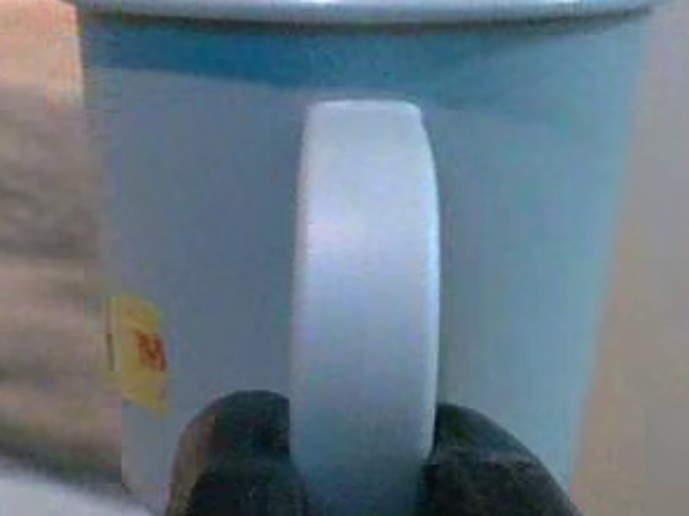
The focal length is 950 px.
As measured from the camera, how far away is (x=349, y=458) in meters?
0.083

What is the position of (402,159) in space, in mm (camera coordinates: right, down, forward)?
(5, -9, 93)

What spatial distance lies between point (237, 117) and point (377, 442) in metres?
0.042

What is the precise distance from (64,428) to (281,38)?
0.355m

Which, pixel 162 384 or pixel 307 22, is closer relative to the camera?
pixel 307 22

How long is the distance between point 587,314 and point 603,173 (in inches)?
0.85

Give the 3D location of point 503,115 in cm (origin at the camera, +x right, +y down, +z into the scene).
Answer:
(1.7, -1.5, 10.7)

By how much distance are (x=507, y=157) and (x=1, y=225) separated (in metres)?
0.318

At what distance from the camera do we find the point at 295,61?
0.102 meters

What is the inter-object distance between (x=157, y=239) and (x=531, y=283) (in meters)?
0.048

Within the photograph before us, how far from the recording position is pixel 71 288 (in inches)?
15.38

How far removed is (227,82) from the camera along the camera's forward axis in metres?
0.106

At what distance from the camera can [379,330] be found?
82mm

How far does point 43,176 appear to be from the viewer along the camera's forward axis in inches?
14.71

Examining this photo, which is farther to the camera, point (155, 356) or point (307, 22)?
point (155, 356)

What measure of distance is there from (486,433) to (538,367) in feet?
0.140

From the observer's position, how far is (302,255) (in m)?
0.085

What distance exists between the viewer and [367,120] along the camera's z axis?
98 mm

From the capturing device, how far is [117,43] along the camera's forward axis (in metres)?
0.116

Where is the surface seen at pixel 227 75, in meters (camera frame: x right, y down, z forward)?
(-0.013, -0.020, 0.105)
